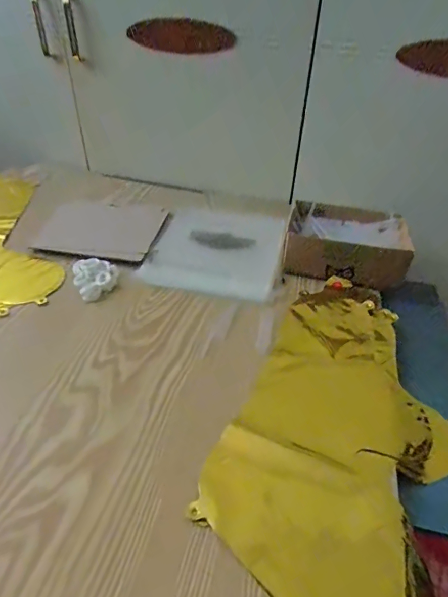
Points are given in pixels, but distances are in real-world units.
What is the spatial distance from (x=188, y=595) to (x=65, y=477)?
0.151 meters

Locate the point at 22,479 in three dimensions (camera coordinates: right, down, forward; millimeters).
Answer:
(-185, 167, 360)

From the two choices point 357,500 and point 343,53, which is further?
point 343,53

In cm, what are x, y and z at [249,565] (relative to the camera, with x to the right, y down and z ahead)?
(2.0, 21.3, 31.2)

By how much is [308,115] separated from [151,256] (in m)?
0.405

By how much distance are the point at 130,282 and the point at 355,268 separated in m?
0.347

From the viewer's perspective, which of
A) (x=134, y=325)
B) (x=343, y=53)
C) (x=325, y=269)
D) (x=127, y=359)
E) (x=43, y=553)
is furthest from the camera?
(x=343, y=53)

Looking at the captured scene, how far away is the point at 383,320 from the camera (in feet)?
1.781

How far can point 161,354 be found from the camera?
0.493m

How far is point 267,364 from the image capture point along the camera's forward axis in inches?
18.72

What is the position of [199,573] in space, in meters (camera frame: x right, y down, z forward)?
(-0.019, 0.216, 0.307)

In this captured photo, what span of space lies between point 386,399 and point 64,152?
740 millimetres

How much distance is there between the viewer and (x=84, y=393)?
439 millimetres

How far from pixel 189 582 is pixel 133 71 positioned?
30.08 inches

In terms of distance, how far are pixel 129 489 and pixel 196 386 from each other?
0.426ft

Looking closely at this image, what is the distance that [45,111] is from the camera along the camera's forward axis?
636mm

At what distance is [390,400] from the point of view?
0.441m

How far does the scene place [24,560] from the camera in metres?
0.309

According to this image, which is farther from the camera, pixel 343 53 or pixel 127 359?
pixel 343 53

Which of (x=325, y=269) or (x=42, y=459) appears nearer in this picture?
(x=42, y=459)

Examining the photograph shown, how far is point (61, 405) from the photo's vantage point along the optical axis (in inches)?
16.77

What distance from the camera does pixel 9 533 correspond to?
32.5 cm

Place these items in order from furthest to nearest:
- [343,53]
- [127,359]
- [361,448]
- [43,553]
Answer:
[343,53] → [127,359] → [361,448] → [43,553]
